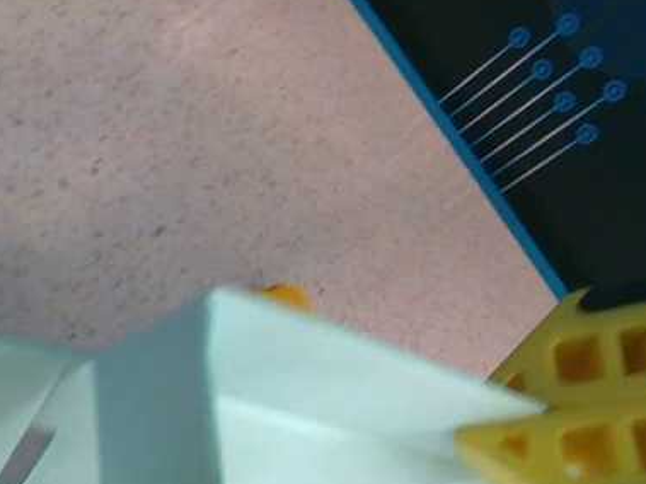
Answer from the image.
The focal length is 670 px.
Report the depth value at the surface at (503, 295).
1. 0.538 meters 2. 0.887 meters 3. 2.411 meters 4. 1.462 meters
1
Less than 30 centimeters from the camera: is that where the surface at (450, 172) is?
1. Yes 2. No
2
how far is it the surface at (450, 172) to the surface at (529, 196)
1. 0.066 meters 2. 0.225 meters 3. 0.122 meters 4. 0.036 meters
3
